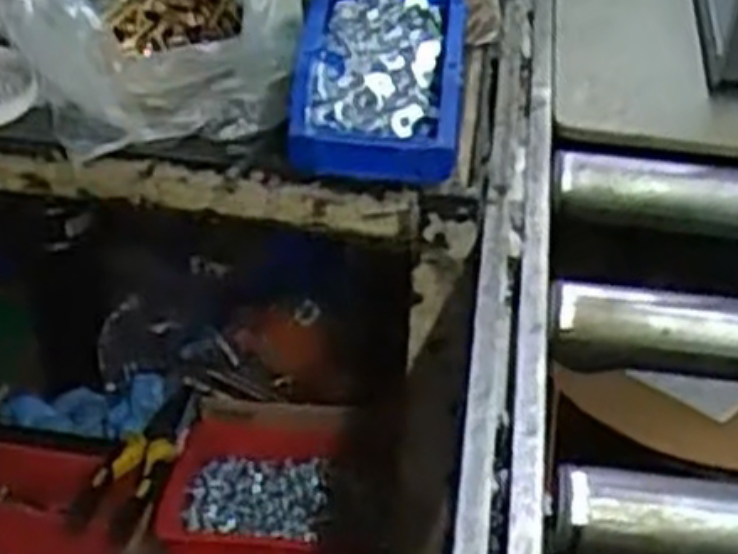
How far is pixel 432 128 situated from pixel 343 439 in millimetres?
412

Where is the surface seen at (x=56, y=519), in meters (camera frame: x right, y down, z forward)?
(-0.249, 0.193, 0.971)

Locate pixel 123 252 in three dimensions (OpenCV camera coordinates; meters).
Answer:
(-0.226, -0.023, 1.115)

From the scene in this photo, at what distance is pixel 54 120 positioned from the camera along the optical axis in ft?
2.517

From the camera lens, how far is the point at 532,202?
75.0 cm

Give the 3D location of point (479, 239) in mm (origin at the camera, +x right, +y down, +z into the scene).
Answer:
(68, -23, 743)

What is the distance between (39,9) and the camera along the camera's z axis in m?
0.769

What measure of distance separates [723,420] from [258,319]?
406 millimetres

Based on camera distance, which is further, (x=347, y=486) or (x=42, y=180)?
(x=347, y=486)

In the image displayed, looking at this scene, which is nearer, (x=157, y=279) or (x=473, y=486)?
(x=473, y=486)

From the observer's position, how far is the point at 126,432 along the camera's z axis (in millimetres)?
1015

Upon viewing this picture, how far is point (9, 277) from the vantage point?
3.799 ft

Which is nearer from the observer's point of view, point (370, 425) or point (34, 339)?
point (370, 425)

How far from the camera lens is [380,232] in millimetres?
766

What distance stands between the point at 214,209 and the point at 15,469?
0.394m

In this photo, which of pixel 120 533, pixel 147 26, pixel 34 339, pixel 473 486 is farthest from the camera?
pixel 34 339

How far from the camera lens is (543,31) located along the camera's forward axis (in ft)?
3.065

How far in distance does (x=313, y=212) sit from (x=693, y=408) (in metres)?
0.369

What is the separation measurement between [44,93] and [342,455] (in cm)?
43.3

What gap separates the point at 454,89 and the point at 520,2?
0.278 meters

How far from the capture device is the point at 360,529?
1017 mm

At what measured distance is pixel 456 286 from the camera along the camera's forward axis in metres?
0.757

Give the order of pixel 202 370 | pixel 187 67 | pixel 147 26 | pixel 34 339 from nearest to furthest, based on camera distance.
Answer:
pixel 187 67 → pixel 147 26 → pixel 202 370 → pixel 34 339
